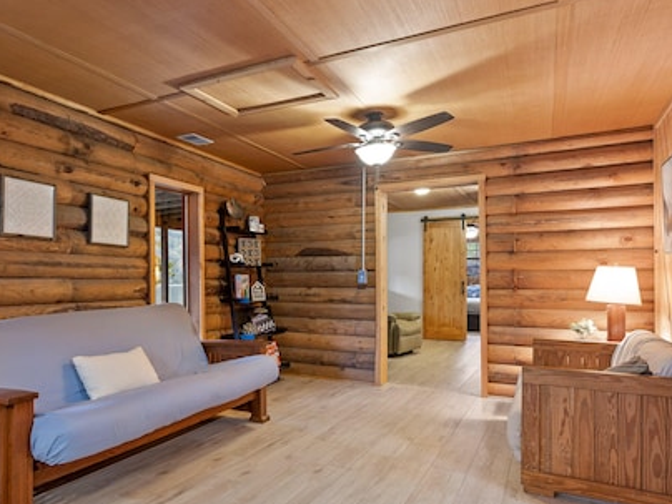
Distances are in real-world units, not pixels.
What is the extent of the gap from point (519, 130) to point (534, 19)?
1.99 metres

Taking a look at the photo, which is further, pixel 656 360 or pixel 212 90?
pixel 212 90

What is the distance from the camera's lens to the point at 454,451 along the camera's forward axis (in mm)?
3353

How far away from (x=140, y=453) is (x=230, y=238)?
9.42 ft

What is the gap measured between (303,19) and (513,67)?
143cm

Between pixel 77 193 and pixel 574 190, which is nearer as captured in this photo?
pixel 77 193

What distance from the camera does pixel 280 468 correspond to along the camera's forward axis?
2.92 m

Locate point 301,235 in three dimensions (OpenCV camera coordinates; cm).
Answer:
(-43, -19, 599)

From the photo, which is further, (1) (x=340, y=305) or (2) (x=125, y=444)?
(1) (x=340, y=305)

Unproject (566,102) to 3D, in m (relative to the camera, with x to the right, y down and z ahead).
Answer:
(1.65, -1.08, 3.98)

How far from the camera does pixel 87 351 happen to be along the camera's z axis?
295cm

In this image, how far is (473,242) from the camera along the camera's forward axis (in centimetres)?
1055

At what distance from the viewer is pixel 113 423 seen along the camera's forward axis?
7.54 ft

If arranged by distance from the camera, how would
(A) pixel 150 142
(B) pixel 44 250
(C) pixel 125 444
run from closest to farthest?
1. (C) pixel 125 444
2. (B) pixel 44 250
3. (A) pixel 150 142

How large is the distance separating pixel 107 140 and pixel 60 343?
72.1 inches

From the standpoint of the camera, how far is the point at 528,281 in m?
4.98

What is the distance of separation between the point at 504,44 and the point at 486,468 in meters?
2.47

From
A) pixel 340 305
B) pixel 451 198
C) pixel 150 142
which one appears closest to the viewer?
pixel 150 142

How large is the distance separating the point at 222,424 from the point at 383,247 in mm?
2762

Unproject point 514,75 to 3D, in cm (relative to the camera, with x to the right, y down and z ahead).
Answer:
(112, -112, 344)

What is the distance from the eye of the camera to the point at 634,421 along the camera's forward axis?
2.59 m

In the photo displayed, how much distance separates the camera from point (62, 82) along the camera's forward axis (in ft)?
10.4

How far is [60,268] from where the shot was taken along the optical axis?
345 cm
